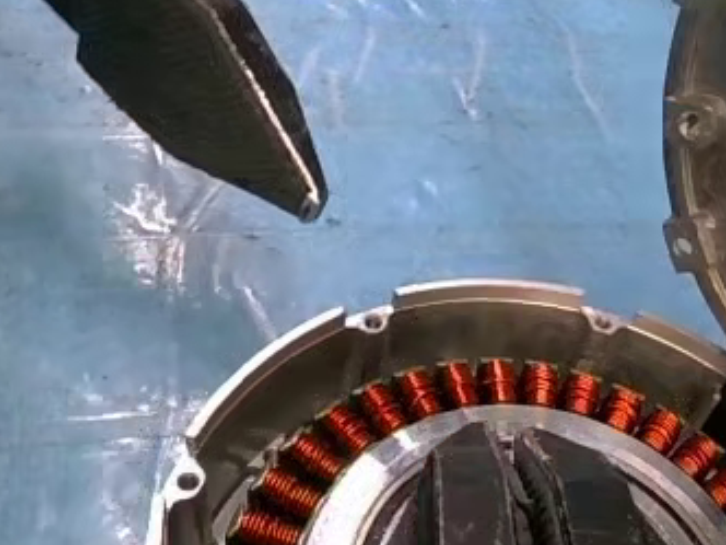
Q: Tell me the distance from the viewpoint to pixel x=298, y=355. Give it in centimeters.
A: Its depth is about 11.5 cm.
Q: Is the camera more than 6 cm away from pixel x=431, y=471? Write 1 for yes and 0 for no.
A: 1
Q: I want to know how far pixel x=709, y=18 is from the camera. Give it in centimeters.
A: I'd say 10.2 cm.
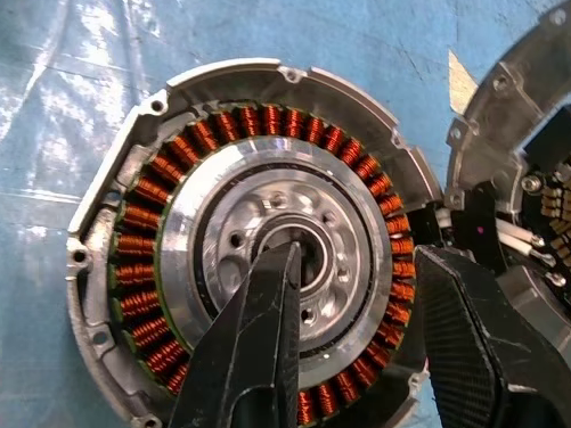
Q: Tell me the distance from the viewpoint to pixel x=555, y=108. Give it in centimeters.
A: Its depth is about 9.2 cm.
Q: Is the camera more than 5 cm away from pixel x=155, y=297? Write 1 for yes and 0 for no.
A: 1
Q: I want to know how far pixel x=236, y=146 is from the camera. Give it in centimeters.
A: I'd say 11.1 cm.
